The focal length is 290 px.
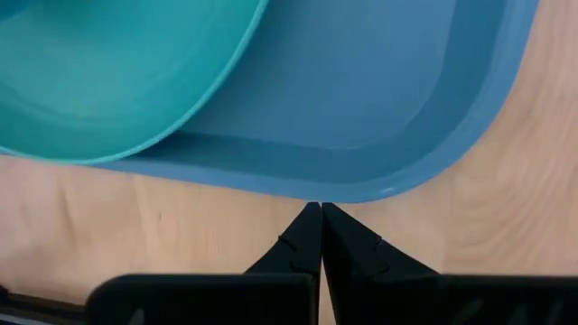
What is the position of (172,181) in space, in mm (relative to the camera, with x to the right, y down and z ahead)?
(-71, 11, 177)

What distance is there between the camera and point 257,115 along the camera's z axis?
0.506 feet

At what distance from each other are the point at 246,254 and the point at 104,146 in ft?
0.320

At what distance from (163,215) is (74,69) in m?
0.099

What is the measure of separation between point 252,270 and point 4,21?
0.687 ft

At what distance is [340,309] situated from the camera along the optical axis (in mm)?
77

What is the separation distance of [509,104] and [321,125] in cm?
8.4

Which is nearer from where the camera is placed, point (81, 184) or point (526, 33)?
point (526, 33)

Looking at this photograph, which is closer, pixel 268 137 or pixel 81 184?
pixel 268 137

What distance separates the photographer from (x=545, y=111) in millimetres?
125

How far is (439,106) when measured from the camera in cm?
12.9

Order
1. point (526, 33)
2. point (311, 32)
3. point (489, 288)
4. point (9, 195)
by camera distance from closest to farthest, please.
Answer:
point (489, 288) < point (526, 33) < point (311, 32) < point (9, 195)

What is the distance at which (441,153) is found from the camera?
126 mm

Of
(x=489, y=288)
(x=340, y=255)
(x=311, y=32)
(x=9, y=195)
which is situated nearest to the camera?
(x=489, y=288)

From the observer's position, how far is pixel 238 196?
0.555ft

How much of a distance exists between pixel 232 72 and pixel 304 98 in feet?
0.133

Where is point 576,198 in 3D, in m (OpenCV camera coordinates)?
(0.131, 0.016, 0.132)

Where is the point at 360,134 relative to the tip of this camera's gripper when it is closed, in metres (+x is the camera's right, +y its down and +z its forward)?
(0.024, -0.033, 0.034)

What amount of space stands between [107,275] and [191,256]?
2.99 inches

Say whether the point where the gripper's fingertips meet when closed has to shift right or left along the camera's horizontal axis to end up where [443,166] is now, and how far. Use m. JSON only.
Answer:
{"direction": "right", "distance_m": 0.057}

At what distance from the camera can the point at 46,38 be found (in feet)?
0.538

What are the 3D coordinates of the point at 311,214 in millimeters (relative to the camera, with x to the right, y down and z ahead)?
(6, 16, 90)

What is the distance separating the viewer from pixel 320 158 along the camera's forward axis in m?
0.148

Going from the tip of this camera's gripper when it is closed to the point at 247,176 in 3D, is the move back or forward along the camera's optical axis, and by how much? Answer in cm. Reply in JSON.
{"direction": "forward", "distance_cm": 3.4}

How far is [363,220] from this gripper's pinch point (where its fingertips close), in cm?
5.7

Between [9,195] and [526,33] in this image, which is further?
[9,195]

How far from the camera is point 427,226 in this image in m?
0.150
